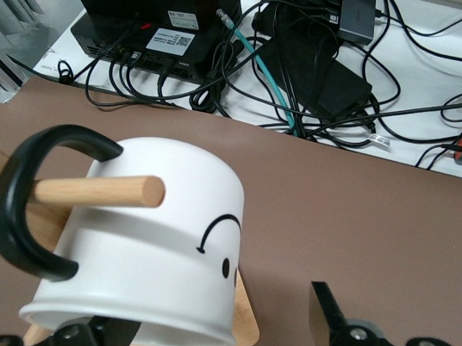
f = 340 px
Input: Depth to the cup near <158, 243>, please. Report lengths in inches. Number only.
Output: 5.4
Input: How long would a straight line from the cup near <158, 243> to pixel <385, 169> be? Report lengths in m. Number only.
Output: 0.396
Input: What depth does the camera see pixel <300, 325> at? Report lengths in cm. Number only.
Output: 37.2
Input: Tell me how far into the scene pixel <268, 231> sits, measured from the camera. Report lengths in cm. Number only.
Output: 42.9
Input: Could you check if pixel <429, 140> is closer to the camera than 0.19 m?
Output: Nope.
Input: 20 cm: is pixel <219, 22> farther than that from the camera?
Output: Yep.
